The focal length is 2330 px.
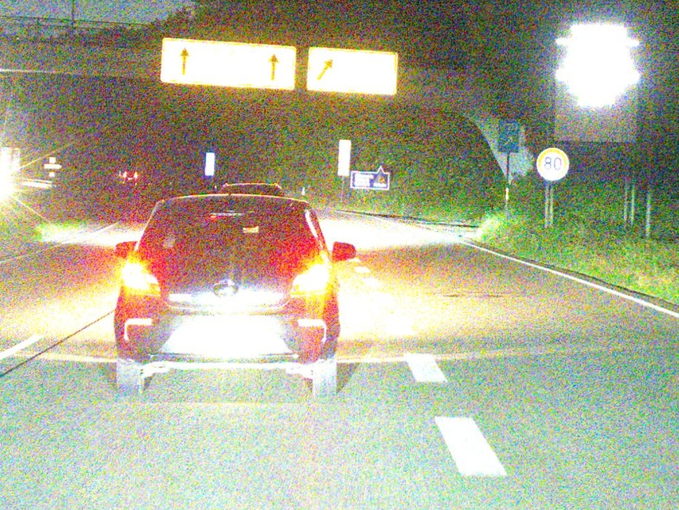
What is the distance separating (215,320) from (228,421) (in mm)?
720

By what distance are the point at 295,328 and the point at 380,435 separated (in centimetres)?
109

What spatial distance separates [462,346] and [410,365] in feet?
8.88

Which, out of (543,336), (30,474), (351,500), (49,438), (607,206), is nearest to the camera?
(351,500)

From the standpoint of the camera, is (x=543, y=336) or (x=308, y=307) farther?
(x=543, y=336)

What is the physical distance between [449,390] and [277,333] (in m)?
3.03

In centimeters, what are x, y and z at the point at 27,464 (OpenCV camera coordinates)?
(-176, 118, 1327)

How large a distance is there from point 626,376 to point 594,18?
134 ft

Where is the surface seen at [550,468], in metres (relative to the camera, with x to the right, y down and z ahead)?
(1.19, 1.20, 13.18)

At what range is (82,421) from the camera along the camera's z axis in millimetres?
15792

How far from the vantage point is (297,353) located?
15.5m

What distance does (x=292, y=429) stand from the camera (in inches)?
599

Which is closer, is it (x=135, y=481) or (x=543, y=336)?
(x=135, y=481)

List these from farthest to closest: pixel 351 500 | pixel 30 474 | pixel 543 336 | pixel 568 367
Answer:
pixel 543 336
pixel 568 367
pixel 30 474
pixel 351 500

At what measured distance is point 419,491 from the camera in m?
12.0

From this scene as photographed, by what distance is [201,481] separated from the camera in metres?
12.5

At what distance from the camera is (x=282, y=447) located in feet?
46.6

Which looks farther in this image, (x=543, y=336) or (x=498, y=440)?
(x=543, y=336)

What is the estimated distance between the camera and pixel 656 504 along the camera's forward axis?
1170 cm

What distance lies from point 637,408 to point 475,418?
152cm

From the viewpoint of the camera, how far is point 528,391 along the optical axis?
1823 cm

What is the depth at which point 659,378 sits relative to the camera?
63.8 feet

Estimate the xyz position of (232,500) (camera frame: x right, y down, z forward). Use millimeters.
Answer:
(-538, 1223, 11788)
